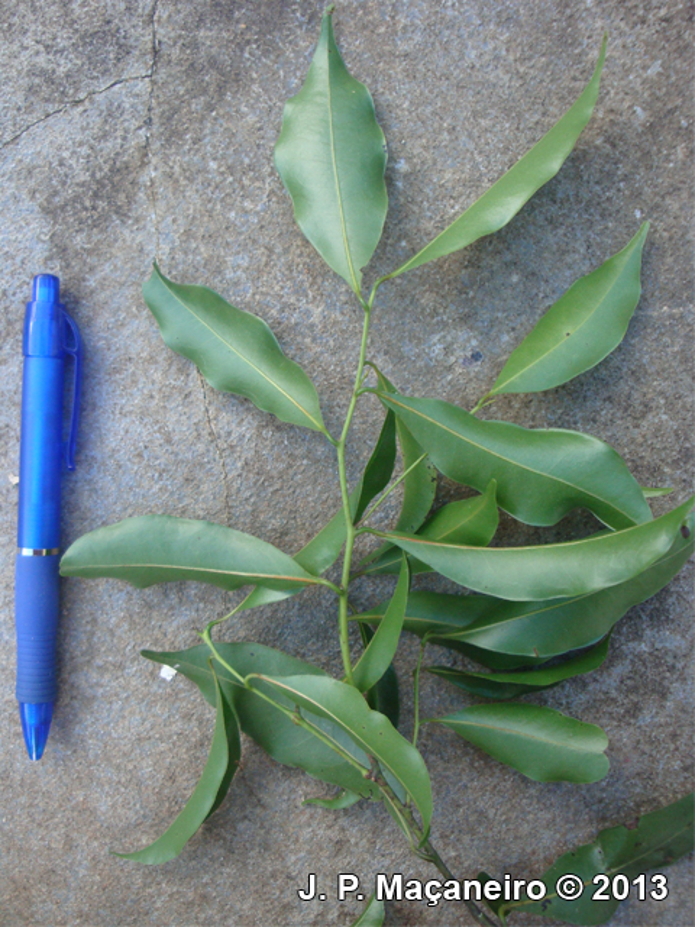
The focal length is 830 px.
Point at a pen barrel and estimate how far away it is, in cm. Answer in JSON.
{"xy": [41, 452], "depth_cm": 24.4}
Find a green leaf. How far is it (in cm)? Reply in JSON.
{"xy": [333, 161], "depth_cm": 23.6}
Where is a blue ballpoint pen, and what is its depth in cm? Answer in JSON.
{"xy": [41, 500], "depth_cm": 24.5}
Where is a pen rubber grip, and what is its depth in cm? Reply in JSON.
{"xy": [36, 626], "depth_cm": 24.5}
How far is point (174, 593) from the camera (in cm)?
25.4
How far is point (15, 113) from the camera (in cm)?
25.1
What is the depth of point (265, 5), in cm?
24.8
